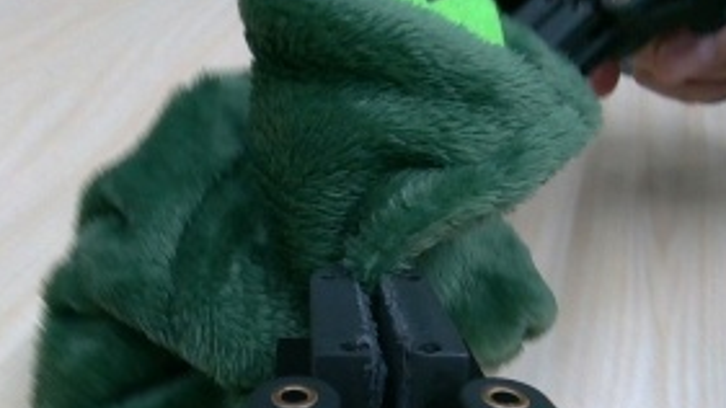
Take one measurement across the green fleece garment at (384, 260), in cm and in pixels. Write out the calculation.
Actual span ≈ 12.7 cm
Edges: (85, 192), (554, 299)
Apparent span = √((554 - 85)² + (299 - 192)²) = 481 px
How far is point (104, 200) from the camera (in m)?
0.14
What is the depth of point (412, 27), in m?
0.09
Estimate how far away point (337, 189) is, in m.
0.11
